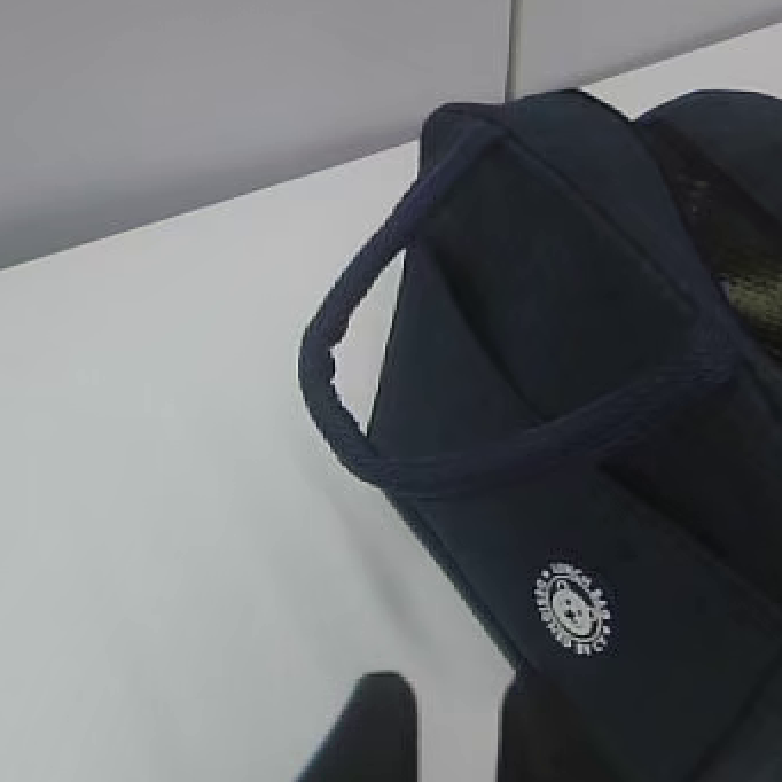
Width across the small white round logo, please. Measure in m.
0.031 metres
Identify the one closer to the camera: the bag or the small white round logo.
the bag
